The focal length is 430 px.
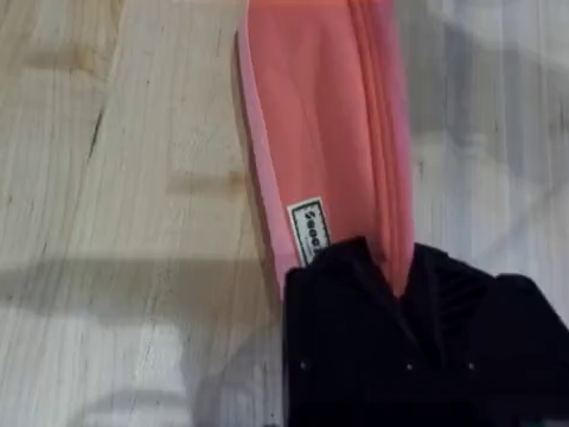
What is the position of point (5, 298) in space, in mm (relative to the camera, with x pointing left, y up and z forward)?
(142, -43, 216)

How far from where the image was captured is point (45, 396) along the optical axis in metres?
0.211

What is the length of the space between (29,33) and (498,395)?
29.0 cm

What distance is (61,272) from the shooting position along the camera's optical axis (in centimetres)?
22.6

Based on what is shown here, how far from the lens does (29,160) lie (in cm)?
23.5

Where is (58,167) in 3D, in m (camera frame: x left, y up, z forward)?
(0.125, 0.025, 0.238)

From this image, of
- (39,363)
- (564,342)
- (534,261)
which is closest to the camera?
(564,342)

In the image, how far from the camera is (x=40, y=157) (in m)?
0.237

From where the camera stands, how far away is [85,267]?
230 mm

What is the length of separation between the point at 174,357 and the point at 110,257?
2.53 inches

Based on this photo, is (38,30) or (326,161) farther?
(38,30)

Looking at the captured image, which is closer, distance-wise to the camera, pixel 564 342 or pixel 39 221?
pixel 564 342

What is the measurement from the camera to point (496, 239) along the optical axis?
305 millimetres

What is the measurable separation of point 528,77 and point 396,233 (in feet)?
0.849

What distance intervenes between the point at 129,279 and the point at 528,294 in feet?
0.618

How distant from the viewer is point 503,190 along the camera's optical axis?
0.317 metres

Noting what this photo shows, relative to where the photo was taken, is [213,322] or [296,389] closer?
[296,389]

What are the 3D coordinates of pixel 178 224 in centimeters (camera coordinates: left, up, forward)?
(6.1, -0.7, 24.8)

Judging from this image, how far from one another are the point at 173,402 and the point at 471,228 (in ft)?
0.725

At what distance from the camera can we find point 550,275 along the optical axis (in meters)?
0.310

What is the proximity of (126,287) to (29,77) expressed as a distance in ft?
0.436

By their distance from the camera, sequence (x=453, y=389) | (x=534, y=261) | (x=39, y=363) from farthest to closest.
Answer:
(x=534, y=261) > (x=39, y=363) > (x=453, y=389)

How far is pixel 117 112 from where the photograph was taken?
10.00 inches
